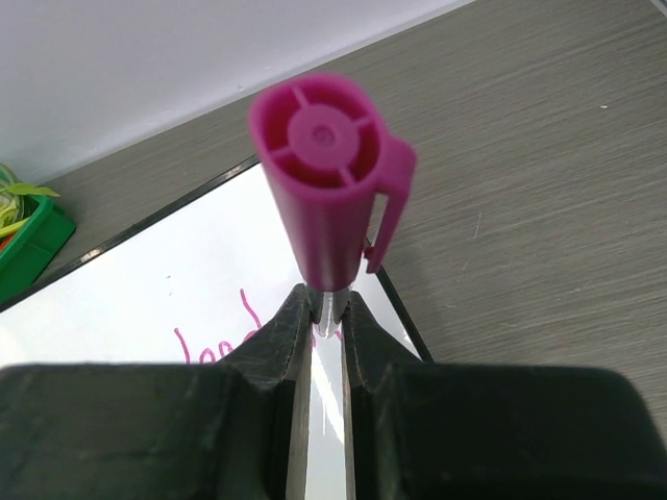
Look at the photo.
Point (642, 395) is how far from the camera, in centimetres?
27 cm

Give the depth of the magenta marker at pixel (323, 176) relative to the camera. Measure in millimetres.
58 mm

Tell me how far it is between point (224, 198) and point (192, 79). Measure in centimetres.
45 cm

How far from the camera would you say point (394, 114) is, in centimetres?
46 cm

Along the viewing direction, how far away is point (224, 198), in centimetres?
23 cm

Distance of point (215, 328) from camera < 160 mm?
no

